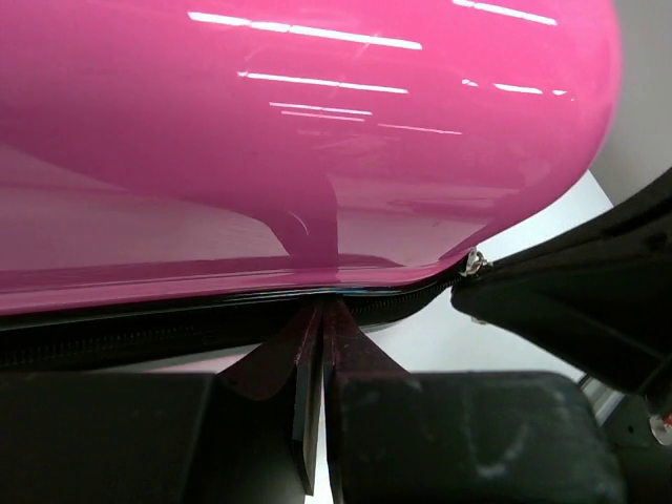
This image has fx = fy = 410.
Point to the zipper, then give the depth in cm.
156,338, 12.0 centimeters
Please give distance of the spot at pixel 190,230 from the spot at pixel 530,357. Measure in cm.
33.6 centimeters
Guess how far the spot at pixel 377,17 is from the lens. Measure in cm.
6.2 centimeters
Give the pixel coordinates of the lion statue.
No lion statue in view, so I can't say.
